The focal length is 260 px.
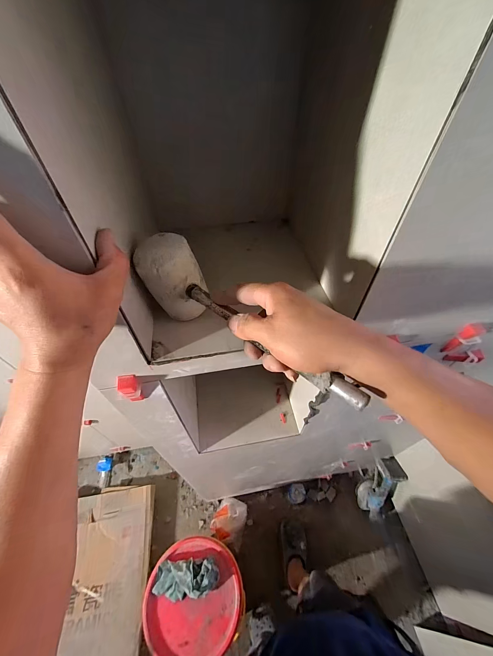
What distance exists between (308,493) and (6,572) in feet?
4.616

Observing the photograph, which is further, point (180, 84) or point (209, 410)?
point (209, 410)

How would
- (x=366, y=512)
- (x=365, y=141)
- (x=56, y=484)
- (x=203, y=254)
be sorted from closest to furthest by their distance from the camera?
(x=56, y=484)
(x=365, y=141)
(x=203, y=254)
(x=366, y=512)

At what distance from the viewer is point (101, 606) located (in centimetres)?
101.4

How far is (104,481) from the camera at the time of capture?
1348 millimetres

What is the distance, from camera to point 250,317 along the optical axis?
0.801 ft

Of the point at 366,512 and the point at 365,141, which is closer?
the point at 365,141

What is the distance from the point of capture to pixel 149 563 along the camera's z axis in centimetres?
112.2

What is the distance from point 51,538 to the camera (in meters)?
0.201

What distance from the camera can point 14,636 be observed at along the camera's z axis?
178 millimetres

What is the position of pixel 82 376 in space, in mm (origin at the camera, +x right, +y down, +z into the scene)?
(-139, 42, 224)

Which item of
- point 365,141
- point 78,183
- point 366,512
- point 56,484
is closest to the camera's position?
point 56,484

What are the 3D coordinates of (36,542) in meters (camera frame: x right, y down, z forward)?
(-0.155, 0.158, 0.194)

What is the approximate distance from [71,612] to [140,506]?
0.376 metres

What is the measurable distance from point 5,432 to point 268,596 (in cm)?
137.2

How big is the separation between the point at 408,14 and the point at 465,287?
1.287ft

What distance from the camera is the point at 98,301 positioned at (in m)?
0.204

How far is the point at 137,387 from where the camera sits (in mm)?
355

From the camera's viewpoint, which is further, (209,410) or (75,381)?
(209,410)

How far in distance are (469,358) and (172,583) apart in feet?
3.559

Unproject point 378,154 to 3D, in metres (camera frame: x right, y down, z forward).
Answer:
(0.124, -0.164, 0.249)

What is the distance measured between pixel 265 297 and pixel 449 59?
0.198 metres

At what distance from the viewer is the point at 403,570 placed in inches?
44.53
